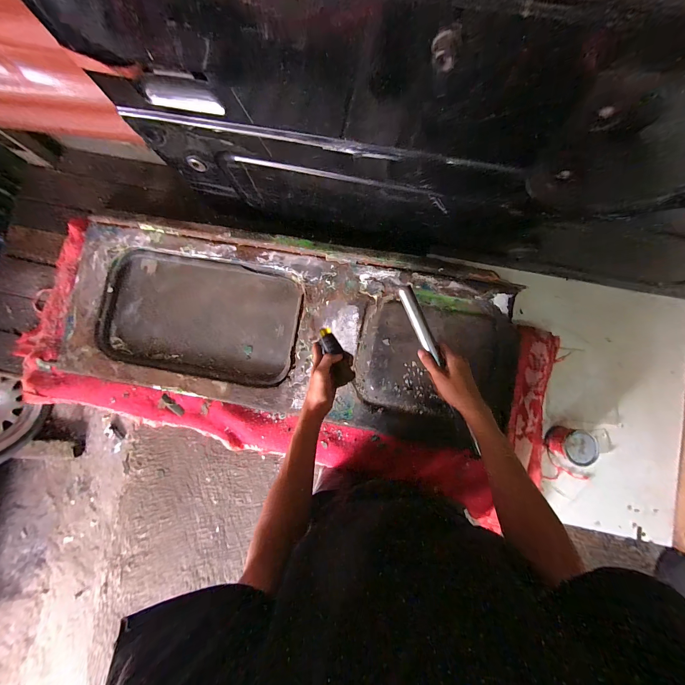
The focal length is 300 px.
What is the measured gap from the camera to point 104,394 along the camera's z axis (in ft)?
2.456

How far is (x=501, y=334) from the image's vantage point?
65.5 centimetres

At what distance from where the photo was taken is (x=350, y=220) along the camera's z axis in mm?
643

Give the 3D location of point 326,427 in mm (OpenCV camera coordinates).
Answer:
(-37, 196, 696)

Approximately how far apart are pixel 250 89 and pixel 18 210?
31.84 inches

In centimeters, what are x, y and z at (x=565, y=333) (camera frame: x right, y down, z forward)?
(52.2, -2.0, 70.6)

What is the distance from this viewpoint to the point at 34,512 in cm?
146.1

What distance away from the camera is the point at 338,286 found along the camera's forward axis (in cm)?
66.6

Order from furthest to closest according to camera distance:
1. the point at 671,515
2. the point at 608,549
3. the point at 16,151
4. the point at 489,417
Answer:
the point at 608,549, the point at 16,151, the point at 671,515, the point at 489,417

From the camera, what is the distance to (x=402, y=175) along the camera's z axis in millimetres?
561

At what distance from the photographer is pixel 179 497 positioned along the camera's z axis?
1355mm

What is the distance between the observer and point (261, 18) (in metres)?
0.365

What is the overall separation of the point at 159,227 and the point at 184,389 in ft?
1.228

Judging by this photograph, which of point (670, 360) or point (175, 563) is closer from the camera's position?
point (670, 360)

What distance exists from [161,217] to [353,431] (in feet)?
2.176

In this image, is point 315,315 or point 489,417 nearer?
point 489,417

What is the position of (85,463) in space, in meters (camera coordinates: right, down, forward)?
(-1.266, 0.597, 1.488)

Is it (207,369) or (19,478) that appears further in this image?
(19,478)

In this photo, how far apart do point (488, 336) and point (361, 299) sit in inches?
11.39

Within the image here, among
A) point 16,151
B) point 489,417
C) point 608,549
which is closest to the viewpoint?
point 489,417

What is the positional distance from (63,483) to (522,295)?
6.869 ft

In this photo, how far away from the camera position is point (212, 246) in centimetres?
68.4

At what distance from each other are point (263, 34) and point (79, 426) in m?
1.829
